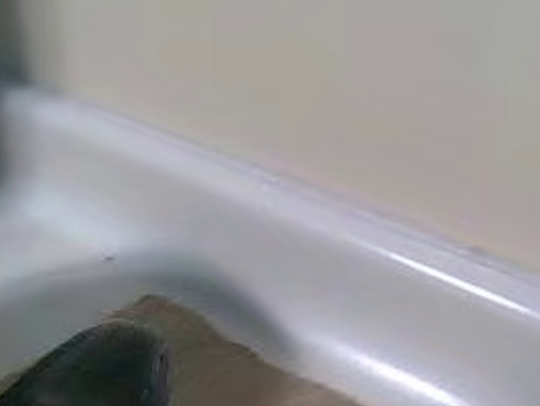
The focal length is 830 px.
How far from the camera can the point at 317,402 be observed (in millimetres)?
176

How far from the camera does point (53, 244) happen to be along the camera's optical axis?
0.775 ft

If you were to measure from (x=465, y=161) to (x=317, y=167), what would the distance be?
1.57 inches

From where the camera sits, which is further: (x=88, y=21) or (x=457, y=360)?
(x=88, y=21)

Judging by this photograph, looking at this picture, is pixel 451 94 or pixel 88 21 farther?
pixel 88 21

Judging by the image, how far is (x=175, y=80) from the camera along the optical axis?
0.224 meters

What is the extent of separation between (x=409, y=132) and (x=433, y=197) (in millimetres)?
15

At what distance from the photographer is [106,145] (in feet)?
0.787

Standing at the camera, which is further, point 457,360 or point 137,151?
point 137,151

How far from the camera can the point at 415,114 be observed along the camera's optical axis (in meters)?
0.181

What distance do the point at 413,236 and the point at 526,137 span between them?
36mm

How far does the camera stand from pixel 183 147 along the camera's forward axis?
227 millimetres

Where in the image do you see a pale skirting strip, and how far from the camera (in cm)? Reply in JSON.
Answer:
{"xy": [364, 329], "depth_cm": 19.1}

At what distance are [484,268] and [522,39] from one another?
4.9cm

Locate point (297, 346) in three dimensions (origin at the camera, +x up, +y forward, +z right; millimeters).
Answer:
(-34, 192, 6)

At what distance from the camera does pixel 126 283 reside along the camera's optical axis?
0.217 m

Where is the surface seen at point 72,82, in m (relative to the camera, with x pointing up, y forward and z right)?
(0.034, 0.250, -0.056)

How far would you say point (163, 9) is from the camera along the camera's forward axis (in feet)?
0.716
